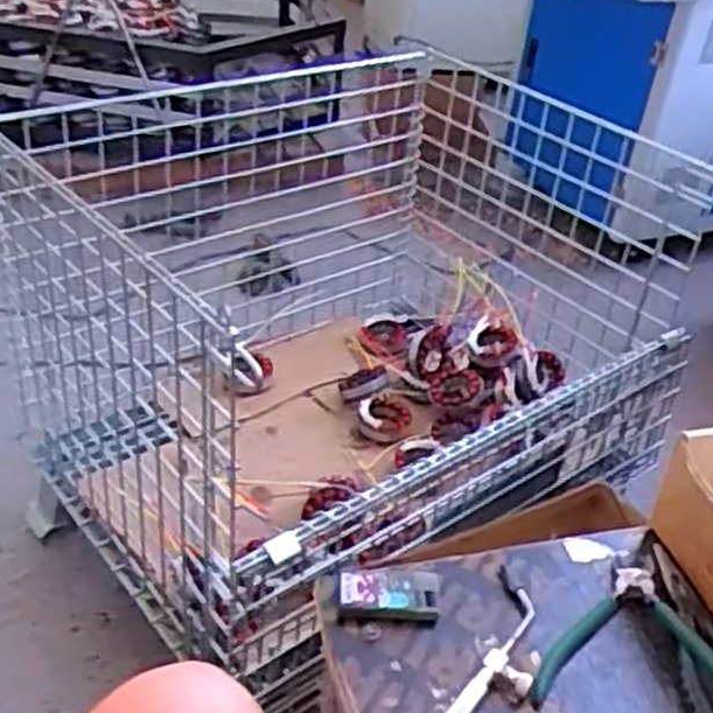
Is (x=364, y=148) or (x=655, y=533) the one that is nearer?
(x=655, y=533)

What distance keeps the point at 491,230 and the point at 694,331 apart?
42.0cm

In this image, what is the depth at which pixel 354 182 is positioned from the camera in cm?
168.4

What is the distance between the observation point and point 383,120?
162.0cm

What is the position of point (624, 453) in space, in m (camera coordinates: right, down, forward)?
(0.409, 0.148, 1.374)

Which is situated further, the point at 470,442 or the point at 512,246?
the point at 512,246

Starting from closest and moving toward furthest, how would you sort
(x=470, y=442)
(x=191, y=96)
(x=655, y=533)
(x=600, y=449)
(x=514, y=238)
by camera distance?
(x=655, y=533)
(x=470, y=442)
(x=600, y=449)
(x=514, y=238)
(x=191, y=96)

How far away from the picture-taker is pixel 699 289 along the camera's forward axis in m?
1.308

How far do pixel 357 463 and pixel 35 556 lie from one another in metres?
0.493

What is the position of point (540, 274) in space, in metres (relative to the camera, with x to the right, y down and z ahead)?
(0.314, -0.139, 1.524)

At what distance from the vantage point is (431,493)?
1.083m

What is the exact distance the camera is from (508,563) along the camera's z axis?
0.659m

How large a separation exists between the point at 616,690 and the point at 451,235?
1.177m

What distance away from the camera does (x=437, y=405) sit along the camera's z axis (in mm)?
1464

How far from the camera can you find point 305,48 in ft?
8.124

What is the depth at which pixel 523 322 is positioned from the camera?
1.574 meters

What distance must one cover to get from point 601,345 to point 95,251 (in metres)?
0.805

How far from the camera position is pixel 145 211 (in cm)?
153.8

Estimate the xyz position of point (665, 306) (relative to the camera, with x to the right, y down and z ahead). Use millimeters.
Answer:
(469, -76, 1356)

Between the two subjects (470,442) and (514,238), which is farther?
(514,238)

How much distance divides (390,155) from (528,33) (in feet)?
3.207

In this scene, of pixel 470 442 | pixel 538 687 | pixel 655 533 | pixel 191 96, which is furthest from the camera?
pixel 191 96

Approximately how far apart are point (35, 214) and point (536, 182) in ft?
2.560
